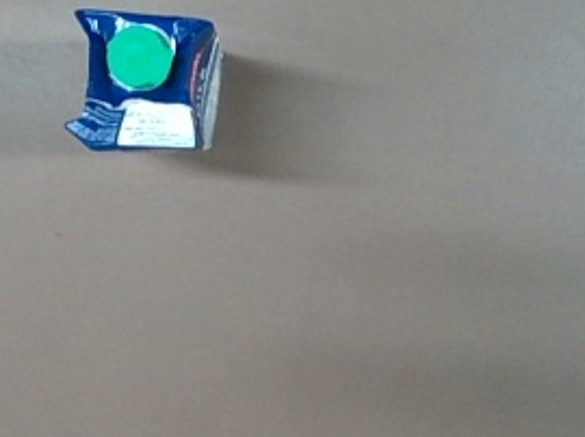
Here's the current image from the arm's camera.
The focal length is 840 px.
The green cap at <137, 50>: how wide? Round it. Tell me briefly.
Probably around 0.03 meters.
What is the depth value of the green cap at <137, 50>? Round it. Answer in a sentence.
I'd say 0.41 meters.
